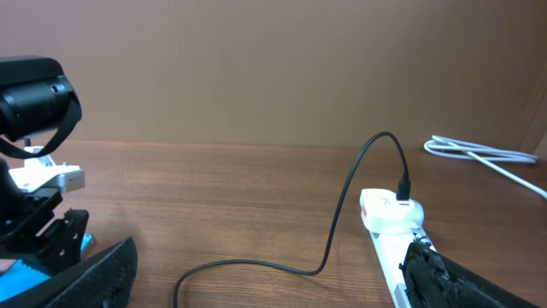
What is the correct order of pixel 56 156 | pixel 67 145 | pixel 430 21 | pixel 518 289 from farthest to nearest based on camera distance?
pixel 67 145 > pixel 56 156 > pixel 430 21 > pixel 518 289

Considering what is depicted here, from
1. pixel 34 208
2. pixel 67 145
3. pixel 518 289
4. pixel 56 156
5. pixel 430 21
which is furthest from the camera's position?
pixel 67 145

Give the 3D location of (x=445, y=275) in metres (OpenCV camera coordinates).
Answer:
(0.047, 0.033, 0.073)

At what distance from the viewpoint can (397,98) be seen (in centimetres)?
58.4

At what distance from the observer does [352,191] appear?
1.547 ft

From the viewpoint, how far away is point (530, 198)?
45.9 centimetres

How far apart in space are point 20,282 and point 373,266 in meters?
0.390

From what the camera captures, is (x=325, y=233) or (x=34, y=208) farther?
(x=325, y=233)

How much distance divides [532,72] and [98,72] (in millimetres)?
891

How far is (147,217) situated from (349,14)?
49.5 cm

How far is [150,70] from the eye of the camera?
58.3 centimetres

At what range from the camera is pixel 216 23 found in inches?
21.10

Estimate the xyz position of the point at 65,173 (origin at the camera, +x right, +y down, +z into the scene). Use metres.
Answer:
(-0.239, 0.023, 0.319)

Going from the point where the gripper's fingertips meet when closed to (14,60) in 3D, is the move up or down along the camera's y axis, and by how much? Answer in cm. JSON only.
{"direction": "up", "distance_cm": 11.5}

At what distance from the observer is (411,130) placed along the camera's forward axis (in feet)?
2.012

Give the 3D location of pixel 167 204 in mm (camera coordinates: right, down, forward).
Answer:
(-161, 79, 433)

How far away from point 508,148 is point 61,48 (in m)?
0.996

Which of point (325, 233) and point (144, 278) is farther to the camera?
point (325, 233)

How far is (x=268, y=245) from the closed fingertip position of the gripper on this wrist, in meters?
0.274

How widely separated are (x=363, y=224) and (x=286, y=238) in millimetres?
115

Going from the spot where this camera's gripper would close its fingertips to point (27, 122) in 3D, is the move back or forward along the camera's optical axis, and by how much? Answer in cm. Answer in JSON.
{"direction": "forward", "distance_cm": 14.9}

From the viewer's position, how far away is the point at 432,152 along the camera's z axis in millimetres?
608

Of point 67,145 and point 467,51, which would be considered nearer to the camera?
point 467,51

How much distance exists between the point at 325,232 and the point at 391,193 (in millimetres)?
101

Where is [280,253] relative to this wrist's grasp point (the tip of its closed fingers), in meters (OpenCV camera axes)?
(0.013, 0.089, 0.248)

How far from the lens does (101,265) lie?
0.075 metres

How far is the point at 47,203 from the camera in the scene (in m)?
0.268
